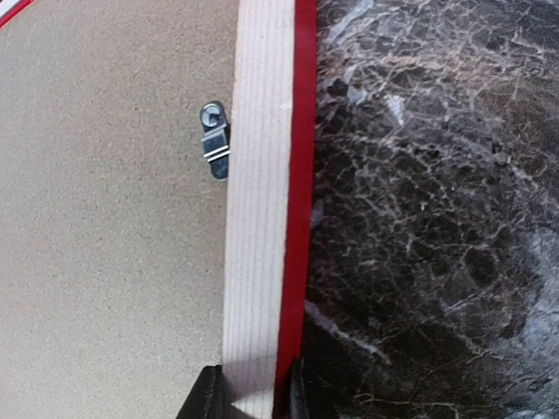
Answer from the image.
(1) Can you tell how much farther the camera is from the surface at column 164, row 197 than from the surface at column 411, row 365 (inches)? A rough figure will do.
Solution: 1 in
